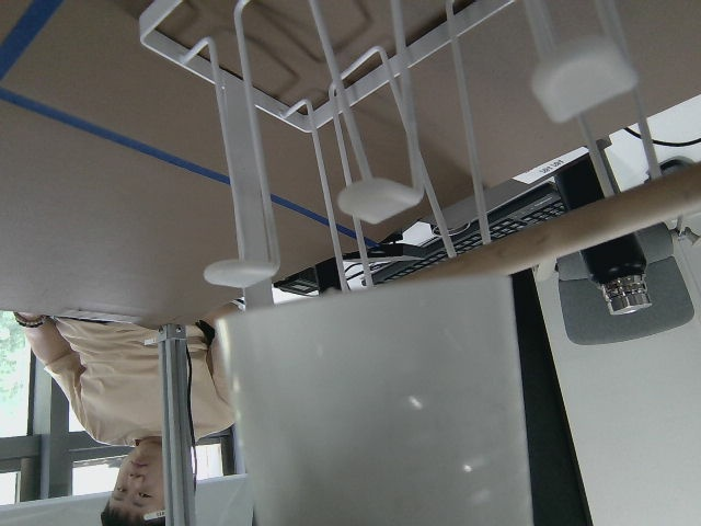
Point (x=378, y=153) is how far from the camera (m)? No need to be exact. Reply in plain English. Answer: 0.42 meters.
Point (x=182, y=297) is how far from the camera (m)? No need to be exact. Reply in plain English. Answer: 0.68 meters.
Point (x=528, y=202) is how far from the camera (m)? No need to be exact. Reply in plain English. Answer: 0.80 meters.
Point (x=113, y=171) is how far from the camera (m)? No need to be exact. Reply in plain English. Answer: 0.38 meters.
Point (x=504, y=509) is how far from the camera (m)? No need to be exact. Reply in plain English. Answer: 0.09 meters.
Point (x=136, y=260) is how far from the camera (m)? No need to be exact. Reply in plain English. Answer: 0.54 meters.
If I drew a straight line from point (x=588, y=318) to point (x=113, y=171), how long would it be (m)? No need to be exact. Reply in plain English. Answer: About 1.84 meters apart.
